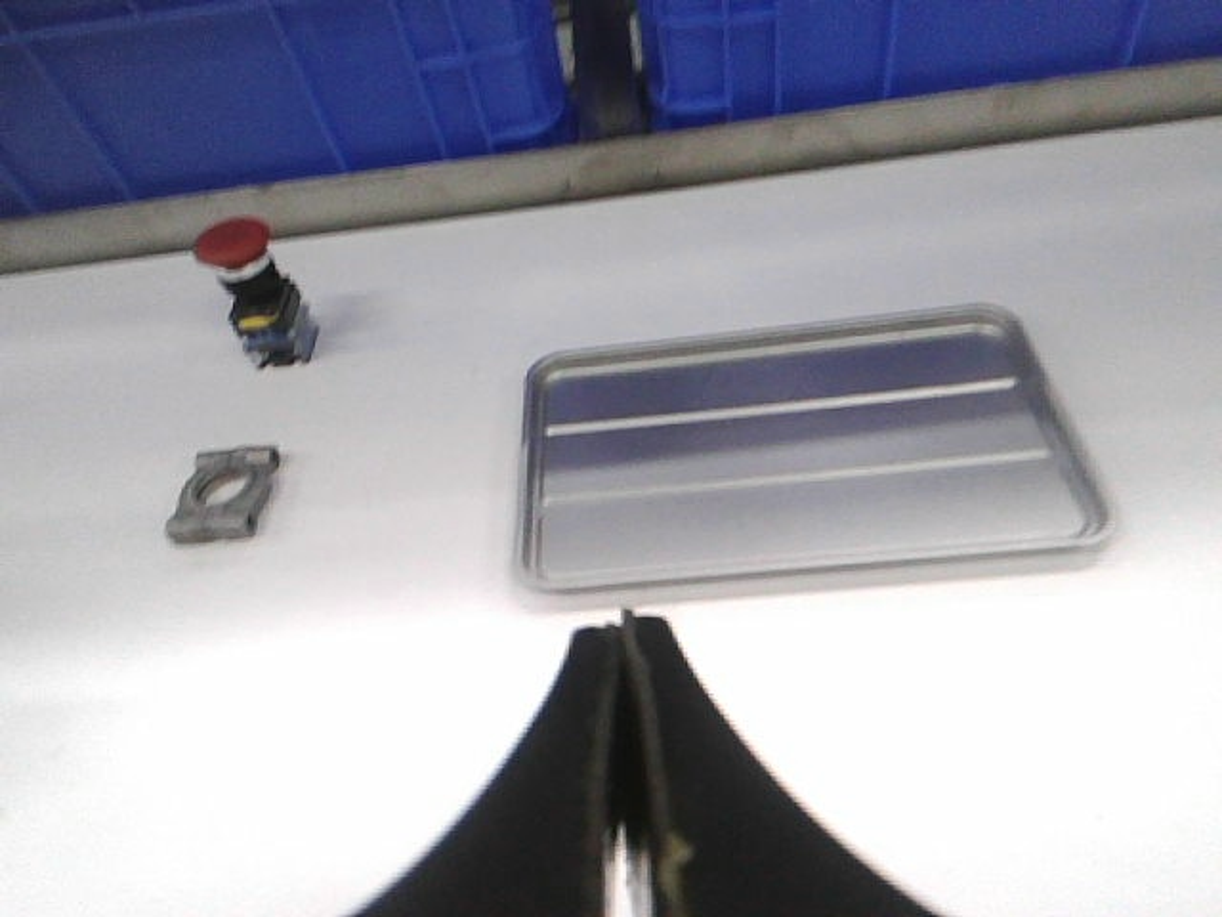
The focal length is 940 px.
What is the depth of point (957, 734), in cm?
32.1
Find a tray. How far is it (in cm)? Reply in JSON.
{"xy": [884, 440], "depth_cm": 41.4}
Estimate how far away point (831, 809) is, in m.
0.310
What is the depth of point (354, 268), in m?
0.572
